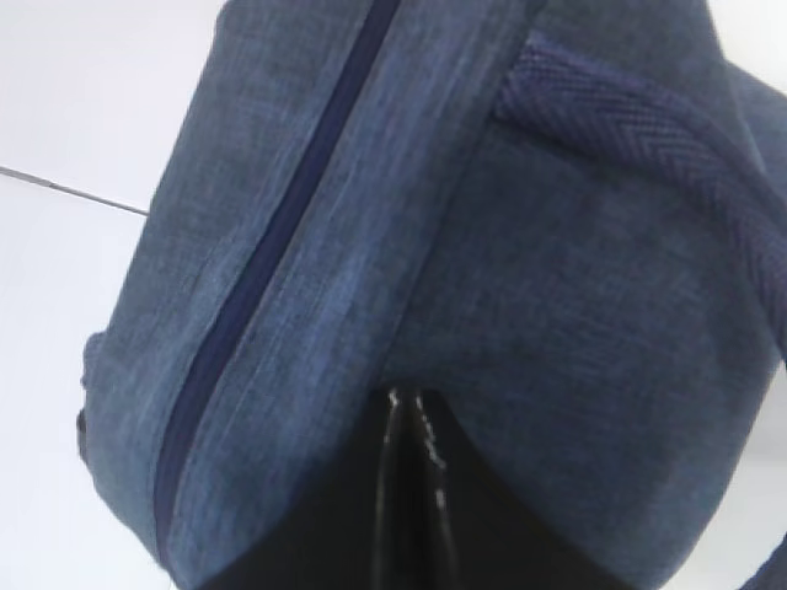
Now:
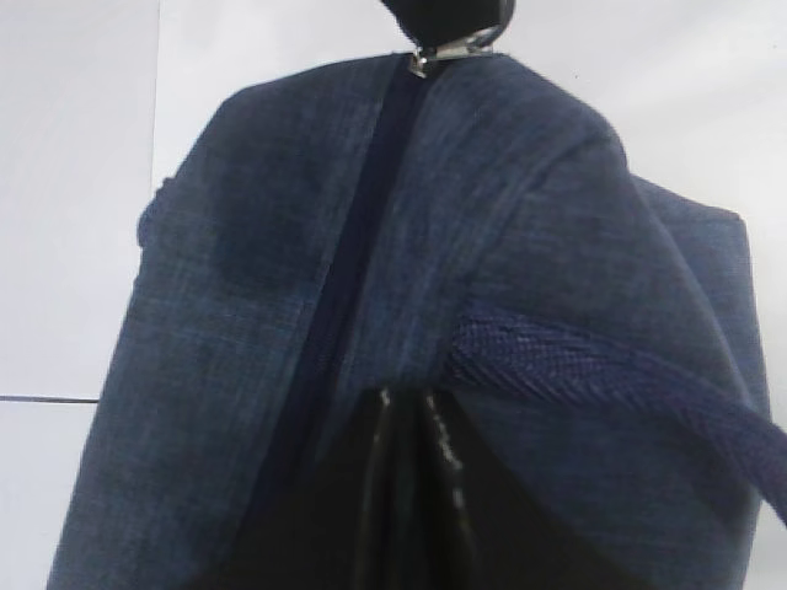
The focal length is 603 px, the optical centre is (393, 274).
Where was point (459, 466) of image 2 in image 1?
on the gripper
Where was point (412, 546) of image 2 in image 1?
on the gripper
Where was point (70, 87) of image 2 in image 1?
out of view
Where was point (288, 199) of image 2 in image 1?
out of view
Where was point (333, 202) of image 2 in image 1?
out of view
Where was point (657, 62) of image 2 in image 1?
out of view
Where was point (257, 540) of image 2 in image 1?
on the gripper
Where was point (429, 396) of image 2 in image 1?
on the gripper
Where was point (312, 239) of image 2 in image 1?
out of view
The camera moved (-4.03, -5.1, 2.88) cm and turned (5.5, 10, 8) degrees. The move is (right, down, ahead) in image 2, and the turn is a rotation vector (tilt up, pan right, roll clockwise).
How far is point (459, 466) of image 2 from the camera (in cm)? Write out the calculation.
Match in image 1: it moves with the camera, so can't triangulate
Estimated depth ≈ 8.7 cm
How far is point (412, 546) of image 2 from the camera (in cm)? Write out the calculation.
Match in image 1: it moves with the camera, so can't triangulate
Estimated depth ≈ 10.4 cm
